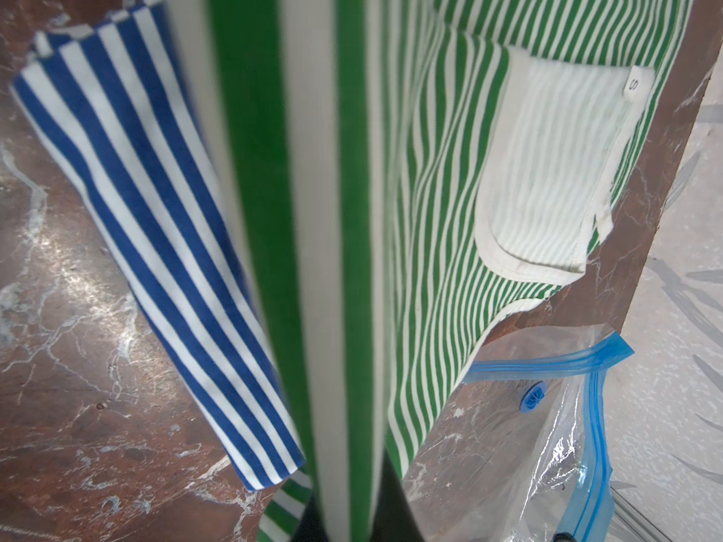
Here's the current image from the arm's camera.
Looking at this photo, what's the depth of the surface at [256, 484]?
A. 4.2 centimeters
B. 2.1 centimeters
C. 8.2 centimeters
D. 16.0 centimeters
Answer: D
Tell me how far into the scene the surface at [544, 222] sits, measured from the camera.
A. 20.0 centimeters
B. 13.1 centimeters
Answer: A
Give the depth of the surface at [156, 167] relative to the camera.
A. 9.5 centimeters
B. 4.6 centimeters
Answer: A
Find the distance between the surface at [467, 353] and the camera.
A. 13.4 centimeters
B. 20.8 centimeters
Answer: B
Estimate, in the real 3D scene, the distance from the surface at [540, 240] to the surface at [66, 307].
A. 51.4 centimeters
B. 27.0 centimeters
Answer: B
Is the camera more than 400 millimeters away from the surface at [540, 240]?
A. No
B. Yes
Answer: A
